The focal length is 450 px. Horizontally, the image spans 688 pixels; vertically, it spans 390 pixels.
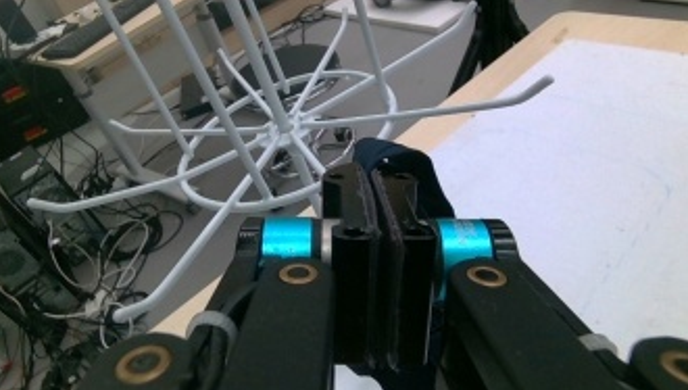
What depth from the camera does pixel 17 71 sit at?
2078 mm

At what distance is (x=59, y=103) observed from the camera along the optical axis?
7.401 feet

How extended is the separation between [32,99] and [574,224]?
2559 mm

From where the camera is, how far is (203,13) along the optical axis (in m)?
1.723

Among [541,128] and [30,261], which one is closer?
[541,128]

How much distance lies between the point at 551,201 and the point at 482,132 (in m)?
0.118

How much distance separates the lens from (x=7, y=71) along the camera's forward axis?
2.051 m

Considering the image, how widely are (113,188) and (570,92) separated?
68.07 inches

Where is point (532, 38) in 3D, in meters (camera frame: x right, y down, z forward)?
(0.267, -0.223, 0.647)

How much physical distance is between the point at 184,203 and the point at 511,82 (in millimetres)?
1332

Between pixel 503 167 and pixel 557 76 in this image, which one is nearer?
pixel 503 167

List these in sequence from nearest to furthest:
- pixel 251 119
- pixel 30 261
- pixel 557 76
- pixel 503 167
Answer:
1. pixel 503 167
2. pixel 557 76
3. pixel 30 261
4. pixel 251 119

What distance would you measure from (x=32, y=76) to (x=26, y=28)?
98.0 centimetres

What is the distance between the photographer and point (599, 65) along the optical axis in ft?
1.714

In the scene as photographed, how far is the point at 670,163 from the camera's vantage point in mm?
395

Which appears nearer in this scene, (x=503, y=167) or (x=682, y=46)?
(x=503, y=167)

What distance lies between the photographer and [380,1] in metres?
2.551

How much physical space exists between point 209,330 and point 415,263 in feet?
0.118

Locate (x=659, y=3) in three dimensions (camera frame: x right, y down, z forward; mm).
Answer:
(1355, -826, 1975)

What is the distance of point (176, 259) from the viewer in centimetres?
141.4

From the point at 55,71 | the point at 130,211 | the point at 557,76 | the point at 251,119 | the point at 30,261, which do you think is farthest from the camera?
the point at 55,71

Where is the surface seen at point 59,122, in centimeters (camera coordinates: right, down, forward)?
(-151.1, -38.7, 229.4)

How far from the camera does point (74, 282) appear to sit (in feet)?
4.553
